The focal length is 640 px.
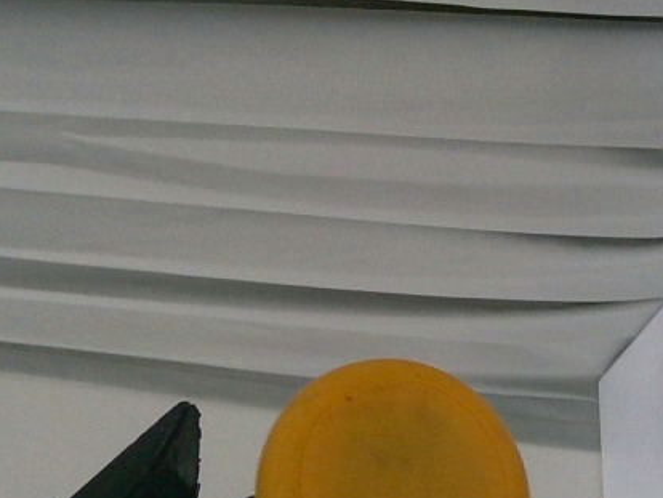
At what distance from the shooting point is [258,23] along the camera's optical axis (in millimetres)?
348

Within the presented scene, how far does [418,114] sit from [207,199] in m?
0.186

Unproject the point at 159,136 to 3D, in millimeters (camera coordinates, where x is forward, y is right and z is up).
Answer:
(433, -113, 74)

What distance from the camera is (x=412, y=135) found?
40.4 centimetres

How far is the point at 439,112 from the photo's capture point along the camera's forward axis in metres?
0.385

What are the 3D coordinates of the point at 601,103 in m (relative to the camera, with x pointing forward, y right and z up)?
(0.371, 0.161, 0.088)

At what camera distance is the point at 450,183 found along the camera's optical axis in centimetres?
45.5

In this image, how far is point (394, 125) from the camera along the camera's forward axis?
15.61 inches

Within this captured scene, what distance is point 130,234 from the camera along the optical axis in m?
0.545

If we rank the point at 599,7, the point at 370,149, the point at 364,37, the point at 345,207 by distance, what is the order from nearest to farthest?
the point at 599,7 → the point at 364,37 → the point at 370,149 → the point at 345,207

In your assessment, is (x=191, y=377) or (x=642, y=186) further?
(x=191, y=377)

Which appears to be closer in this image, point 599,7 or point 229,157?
point 599,7

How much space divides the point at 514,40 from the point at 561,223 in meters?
0.195

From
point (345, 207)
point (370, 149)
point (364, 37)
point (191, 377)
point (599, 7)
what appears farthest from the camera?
point (191, 377)

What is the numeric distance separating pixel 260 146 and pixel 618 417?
0.534m

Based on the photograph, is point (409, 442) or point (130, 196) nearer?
point (409, 442)

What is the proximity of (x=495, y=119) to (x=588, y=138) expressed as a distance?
6.5 cm

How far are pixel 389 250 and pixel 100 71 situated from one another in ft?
0.857

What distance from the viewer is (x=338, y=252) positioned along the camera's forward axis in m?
0.544

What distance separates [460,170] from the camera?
0.441 metres

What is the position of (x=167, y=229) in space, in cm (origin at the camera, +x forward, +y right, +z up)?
(53.5, -13.3, 1.6)

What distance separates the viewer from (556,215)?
1.586ft

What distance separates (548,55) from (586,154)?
3.99 inches
